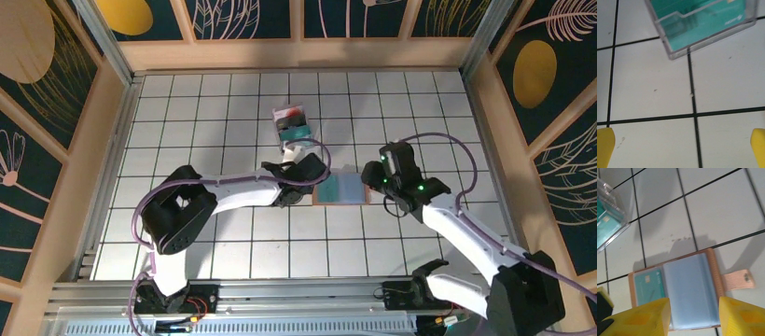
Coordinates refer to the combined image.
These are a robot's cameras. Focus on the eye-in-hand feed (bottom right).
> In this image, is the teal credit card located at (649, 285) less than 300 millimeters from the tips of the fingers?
yes
